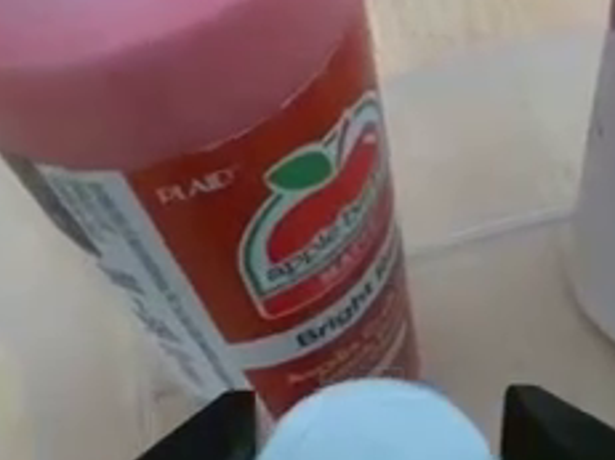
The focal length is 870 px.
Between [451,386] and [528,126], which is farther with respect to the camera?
[528,126]

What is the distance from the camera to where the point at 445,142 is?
23.8 centimetres

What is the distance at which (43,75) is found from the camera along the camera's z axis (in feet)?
0.264

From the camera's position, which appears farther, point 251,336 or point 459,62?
point 459,62

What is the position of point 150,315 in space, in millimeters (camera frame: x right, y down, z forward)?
(-22, 12, 123)

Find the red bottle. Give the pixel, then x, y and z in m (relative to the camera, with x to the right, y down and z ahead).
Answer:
[145, 83], at (-0.015, -0.013, 0.082)

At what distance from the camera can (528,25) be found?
10.01 inches

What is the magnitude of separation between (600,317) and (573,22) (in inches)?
3.88

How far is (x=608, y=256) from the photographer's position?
0.177 meters

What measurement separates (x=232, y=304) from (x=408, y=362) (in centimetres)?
6.4

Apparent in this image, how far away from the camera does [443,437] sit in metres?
0.091

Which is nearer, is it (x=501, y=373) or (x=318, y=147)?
(x=318, y=147)

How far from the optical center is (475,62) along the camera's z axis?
25.0cm

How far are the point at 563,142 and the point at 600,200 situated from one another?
2.53 inches

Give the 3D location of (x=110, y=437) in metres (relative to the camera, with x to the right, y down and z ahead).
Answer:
(-0.048, 0.051, 0.208)

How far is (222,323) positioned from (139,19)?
0.169ft

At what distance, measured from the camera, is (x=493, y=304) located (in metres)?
0.210

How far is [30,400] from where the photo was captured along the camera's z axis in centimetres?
21.7
